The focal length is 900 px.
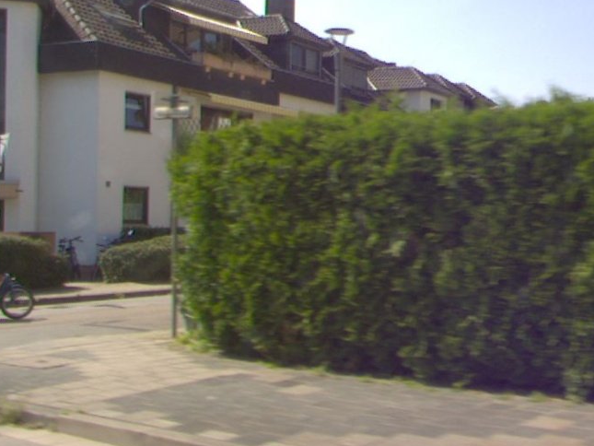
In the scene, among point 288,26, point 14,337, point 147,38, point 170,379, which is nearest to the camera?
point 170,379

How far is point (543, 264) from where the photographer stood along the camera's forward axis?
7434 millimetres

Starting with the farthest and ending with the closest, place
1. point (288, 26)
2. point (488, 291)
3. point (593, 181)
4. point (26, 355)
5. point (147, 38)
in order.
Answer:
point (288, 26) > point (147, 38) > point (26, 355) > point (488, 291) > point (593, 181)

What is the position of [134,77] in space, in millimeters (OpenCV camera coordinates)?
(-4821, -4340, 29717)

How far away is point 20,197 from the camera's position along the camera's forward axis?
2896 cm

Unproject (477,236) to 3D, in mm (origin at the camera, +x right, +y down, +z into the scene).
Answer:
(1571, 113, 7786)

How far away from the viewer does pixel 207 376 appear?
338 inches

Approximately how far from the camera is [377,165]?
8516mm

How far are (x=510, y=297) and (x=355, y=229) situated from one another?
5.89ft

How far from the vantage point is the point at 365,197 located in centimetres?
867

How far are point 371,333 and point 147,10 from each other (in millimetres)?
25718

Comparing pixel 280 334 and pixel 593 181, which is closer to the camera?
pixel 593 181

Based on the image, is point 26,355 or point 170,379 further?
point 26,355

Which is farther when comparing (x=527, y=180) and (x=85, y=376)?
(x=85, y=376)

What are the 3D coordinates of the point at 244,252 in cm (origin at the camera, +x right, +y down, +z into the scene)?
(-50, 29, 978)

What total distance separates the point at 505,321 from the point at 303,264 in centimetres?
233

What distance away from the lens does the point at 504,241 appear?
762 cm

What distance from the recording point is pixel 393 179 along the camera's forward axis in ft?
27.6

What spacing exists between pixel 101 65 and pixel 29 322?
50.2 feet

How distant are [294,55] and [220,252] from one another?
2998 cm

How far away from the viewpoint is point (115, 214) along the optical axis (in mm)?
29274

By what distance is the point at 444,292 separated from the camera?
8.02m

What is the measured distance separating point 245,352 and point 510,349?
3426mm
